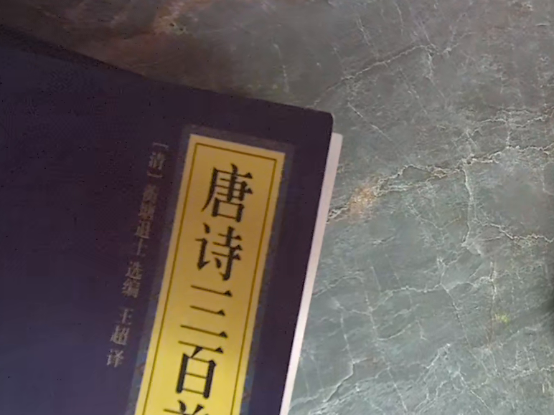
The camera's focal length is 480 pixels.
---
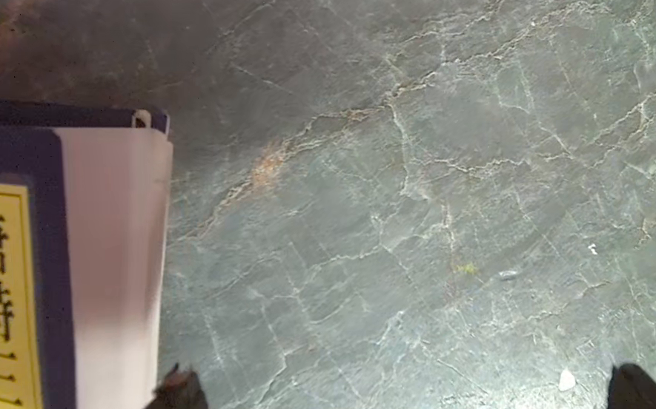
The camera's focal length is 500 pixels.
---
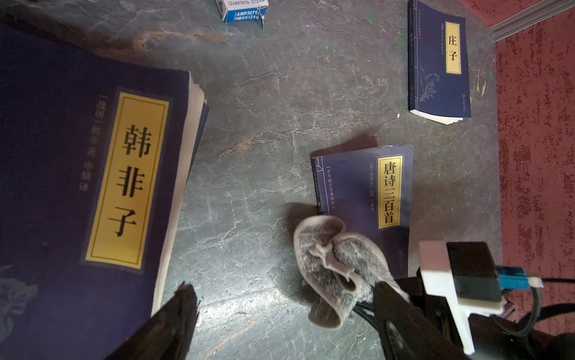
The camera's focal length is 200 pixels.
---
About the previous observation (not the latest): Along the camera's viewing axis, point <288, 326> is 22.7 cm out.
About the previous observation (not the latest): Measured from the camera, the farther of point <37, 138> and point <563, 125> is point <563, 125>.
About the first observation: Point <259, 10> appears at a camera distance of 23.7 cm.
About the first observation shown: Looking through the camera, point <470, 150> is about 25.1 cm away.
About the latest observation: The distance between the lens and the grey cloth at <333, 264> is 20.0 cm.
